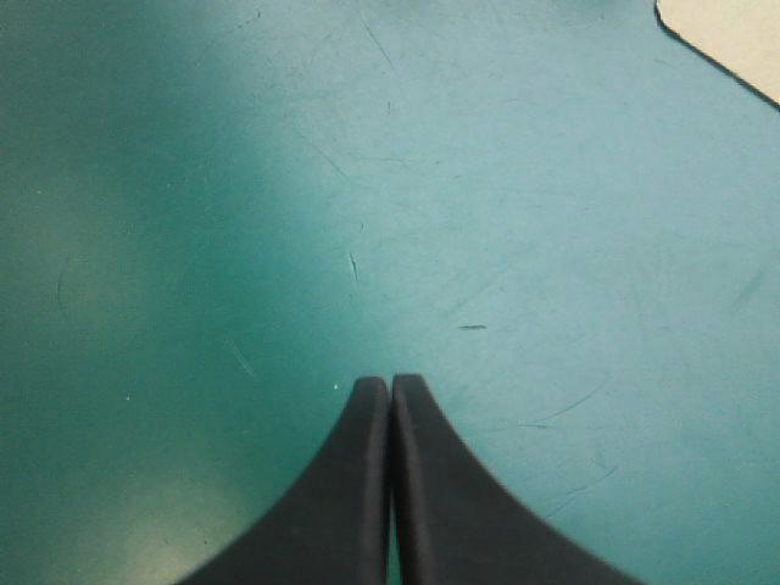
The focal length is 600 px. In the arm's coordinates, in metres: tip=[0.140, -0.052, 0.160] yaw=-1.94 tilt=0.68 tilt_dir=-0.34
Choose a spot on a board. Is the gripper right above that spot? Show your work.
Board: at (731, 37)
Going straight down, the gripper lands at: (398, 435)
Gap right in the image ≈ 0.141 m
Gap up in the image ≈ 0.152 m
Image right, in the arm's axes = (cos(yaw), sin(yaw)) = (cos(-1.94), sin(-1.94)) = (-0.361, -0.933)
Image up, in the arm's axes = (-sin(yaw), cos(yaw)) = (0.933, -0.361)
Move = gap right × image right + gap up × image up = 0.141 × (-0.361, -0.933) + 0.152 × (0.933, -0.361) = (0.091, -0.186) m
Goal = tip + move = (0.140, -0.052) + (0.091, -0.186) = (0.231, -0.238) m
Distance to move = √(0.091² + (-0.186)²) = 0.207 m
Lined up (within 0.02 m)? 0.207 ≥ 0.02, so no
